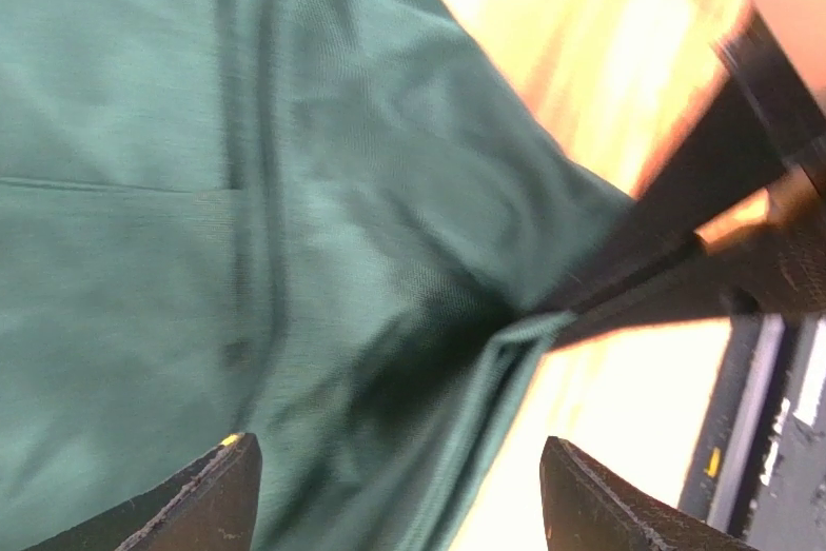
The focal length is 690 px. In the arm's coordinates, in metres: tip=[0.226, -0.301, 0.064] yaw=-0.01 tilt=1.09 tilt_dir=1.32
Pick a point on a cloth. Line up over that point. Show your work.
Cloth: at (137, 219)
Where the gripper would land: (320, 464)
Gap right in the image ≈ -0.056 m
Gap up in the image ≈ 0.064 m
Image right, in the arm's axes = (cos(yaw), sin(yaw)) = (cos(-0.01), sin(-0.01)) = (1.000, -0.010)
Image up, in the arm's axes = (-sin(yaw), cos(yaw)) = (0.010, 1.000)
Move = gap right × image right + gap up × image up = -0.056 × (1.000, -0.010) + 0.064 × (0.010, 1.000) = (-0.055, 0.065) m
Goal = tip + move = (0.226, -0.301) + (-0.055, 0.065) = (0.171, -0.236) m
Length of the move = √((-0.055)² + 0.065²) = 0.085 m
Lined up to begin with (within 0.02 m)? 0.085 ≥ 0.02, so no
